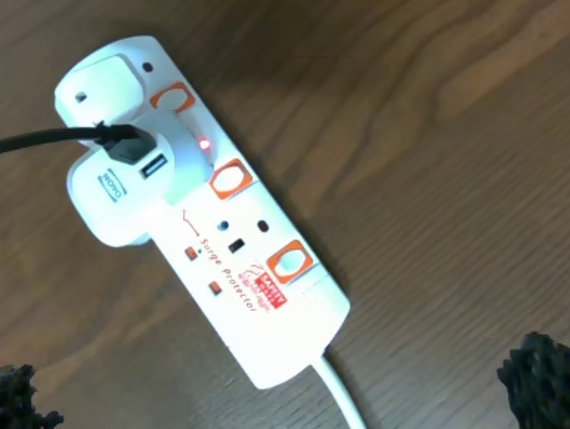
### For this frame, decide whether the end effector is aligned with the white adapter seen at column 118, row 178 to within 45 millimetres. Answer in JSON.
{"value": false}

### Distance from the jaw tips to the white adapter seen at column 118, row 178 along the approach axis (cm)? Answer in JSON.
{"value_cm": 14.4}

